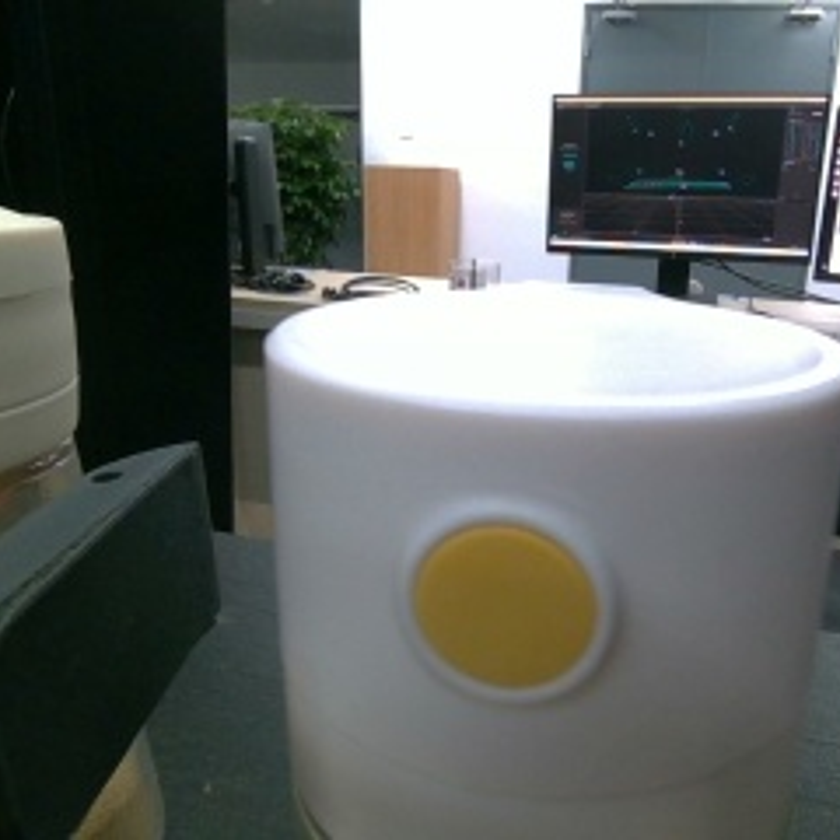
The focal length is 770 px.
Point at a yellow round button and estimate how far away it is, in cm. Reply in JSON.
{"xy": [505, 610], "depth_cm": 6.0}
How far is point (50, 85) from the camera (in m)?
1.221
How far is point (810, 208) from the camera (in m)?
1.675
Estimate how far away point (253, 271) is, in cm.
204.5
